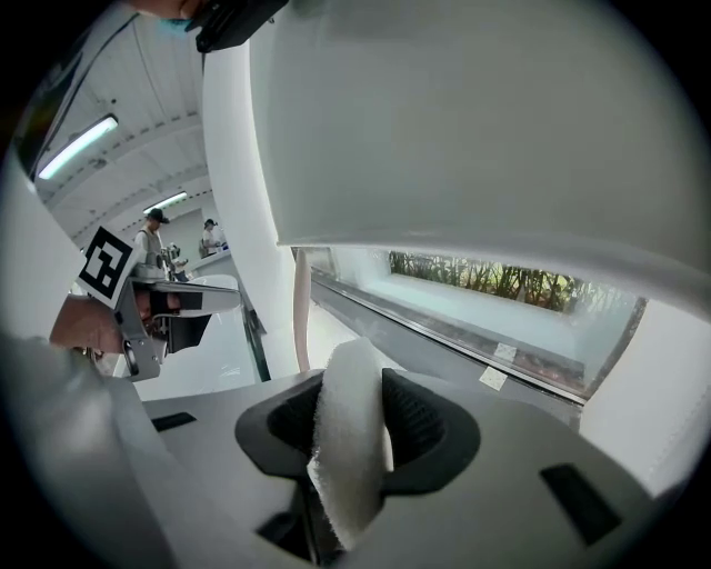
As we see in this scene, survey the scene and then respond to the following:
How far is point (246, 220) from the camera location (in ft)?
1.603

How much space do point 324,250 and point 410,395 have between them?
98.0 centimetres

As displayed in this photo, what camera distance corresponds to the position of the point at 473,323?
0.343 meters

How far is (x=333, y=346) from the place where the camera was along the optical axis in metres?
0.477

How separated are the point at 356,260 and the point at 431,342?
0.538 meters

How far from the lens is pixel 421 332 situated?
1.210ft

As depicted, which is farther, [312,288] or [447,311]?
[312,288]

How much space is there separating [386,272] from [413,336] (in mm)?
525

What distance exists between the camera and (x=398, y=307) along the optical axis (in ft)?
1.624

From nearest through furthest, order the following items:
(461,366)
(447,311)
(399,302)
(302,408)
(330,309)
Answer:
1. (302,408)
2. (461,366)
3. (447,311)
4. (399,302)
5. (330,309)

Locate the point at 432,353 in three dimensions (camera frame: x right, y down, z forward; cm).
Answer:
(14.9, 13.9, 31.1)

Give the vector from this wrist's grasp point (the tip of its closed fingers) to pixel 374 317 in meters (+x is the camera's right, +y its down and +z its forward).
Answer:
(0.053, 0.041, 0.375)

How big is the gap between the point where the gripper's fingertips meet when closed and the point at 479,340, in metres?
0.324

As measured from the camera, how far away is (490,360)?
9.69 inches

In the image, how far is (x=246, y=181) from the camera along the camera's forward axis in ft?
1.491

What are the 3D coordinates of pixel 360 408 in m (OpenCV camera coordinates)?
(0.001, 0.065, 0.077)

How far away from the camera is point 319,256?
1073 millimetres

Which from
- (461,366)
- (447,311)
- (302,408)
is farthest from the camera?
(447,311)

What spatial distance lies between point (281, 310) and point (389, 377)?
63.3 centimetres

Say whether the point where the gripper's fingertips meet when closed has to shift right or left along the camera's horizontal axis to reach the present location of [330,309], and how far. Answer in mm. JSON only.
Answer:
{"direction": "left", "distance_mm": 102}

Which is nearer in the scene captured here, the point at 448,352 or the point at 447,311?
the point at 448,352

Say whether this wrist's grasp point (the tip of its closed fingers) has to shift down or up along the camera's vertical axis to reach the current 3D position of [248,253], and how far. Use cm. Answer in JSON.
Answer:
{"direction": "up", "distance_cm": 16.2}

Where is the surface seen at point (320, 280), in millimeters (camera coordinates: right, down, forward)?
(-213, -25, 911)

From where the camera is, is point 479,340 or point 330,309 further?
point 330,309

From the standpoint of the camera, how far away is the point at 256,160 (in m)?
0.445

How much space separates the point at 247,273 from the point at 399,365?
1.859 feet
